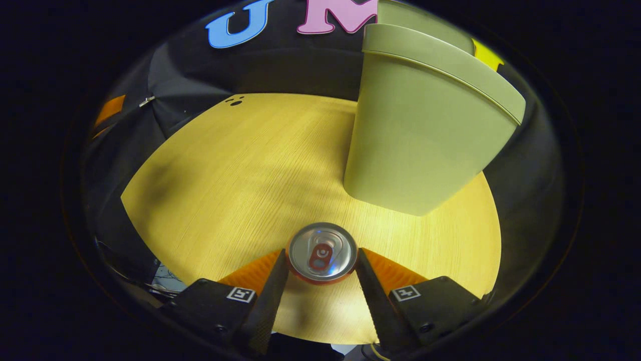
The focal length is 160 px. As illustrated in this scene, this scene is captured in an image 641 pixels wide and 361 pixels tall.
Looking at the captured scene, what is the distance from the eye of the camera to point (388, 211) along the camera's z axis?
0.247 m

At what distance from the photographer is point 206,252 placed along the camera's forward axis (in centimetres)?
18.7

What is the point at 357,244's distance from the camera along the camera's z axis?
209mm

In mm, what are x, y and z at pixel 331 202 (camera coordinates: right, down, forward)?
(18, 29, 256)

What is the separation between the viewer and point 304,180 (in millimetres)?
284

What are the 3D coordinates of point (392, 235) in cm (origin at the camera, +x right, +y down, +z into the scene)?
(11.1, 8.4, 22.0)

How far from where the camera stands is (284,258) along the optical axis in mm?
128

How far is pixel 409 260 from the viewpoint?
190mm

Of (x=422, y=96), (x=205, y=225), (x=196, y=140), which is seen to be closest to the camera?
(x=422, y=96)

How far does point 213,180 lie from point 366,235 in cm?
30.7

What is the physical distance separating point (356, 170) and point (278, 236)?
15.2 centimetres

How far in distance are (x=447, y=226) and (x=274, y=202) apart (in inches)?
12.61

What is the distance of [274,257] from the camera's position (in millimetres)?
126

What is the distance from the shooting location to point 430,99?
9.6cm

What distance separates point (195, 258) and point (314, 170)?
28.2 cm

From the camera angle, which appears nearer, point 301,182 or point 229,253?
point 229,253

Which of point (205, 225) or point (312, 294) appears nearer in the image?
point (312, 294)
